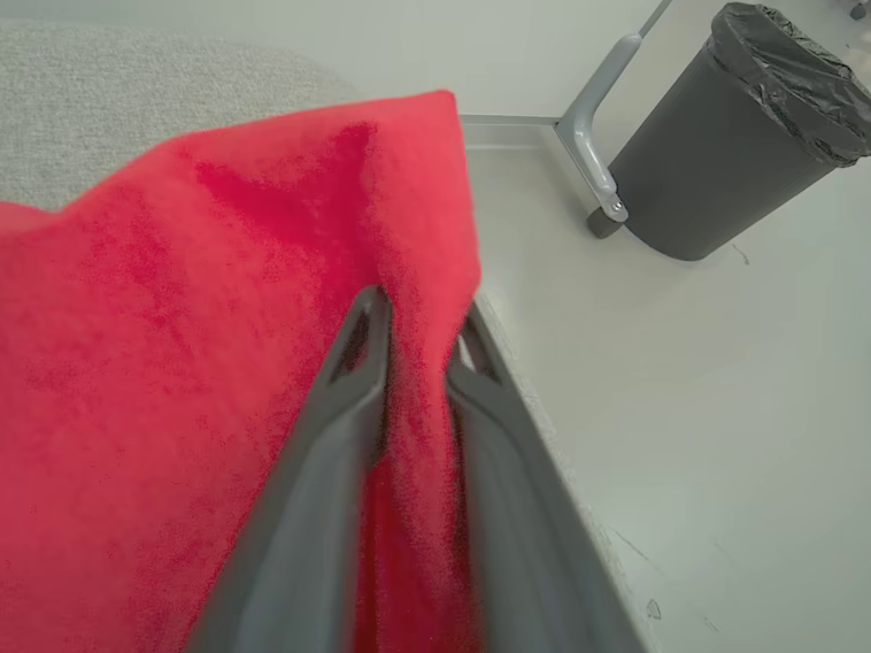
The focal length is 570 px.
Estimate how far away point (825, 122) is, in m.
0.769
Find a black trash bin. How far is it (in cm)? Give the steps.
Position in the image: (767, 116)
Edge pixels: (668, 254), (826, 51)
Span in pixels = √((826 - 668)² + (254 - 51)²) = 257 px
True span ≈ 37.8 cm
Distance from the camera = focal length · true span / span in pixels = 570 · 37.8 / 257 = 83.8 cm
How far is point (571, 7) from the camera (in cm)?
75.6
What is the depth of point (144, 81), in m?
0.264
